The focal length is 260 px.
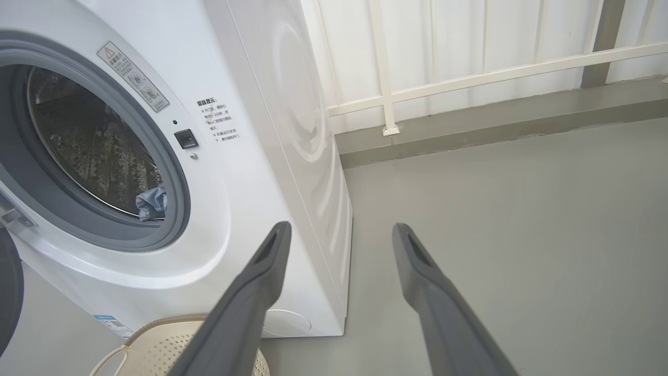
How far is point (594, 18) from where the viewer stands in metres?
0.80

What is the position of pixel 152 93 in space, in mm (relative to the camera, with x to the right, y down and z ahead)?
(-196, -104, 271)

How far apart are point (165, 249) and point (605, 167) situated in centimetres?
110.2

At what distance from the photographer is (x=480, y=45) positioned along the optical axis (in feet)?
3.00

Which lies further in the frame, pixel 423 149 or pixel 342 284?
pixel 423 149

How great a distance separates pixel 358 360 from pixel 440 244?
1.086 ft

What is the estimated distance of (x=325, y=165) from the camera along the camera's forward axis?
1.770ft

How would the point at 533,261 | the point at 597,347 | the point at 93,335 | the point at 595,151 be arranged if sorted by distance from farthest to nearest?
the point at 595,151 > the point at 93,335 > the point at 533,261 > the point at 597,347

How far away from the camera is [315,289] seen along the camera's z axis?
413 millimetres

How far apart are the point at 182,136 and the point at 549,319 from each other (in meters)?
0.64

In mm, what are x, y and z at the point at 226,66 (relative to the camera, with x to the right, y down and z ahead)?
(-102, -116, 238)

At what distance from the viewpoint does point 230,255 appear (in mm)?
384

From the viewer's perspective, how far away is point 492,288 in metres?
0.52

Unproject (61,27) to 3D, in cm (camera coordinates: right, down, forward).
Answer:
(-27.6, -16.4, 23.9)

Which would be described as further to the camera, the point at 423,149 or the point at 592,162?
the point at 423,149

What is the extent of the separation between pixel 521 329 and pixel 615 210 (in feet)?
1.36

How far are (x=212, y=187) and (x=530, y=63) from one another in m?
1.16

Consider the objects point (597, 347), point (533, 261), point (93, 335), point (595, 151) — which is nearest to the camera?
point (597, 347)

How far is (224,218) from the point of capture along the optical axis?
352 mm

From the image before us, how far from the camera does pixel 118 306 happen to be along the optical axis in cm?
50.7

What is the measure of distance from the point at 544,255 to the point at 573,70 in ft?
2.93

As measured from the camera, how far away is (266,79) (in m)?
0.31
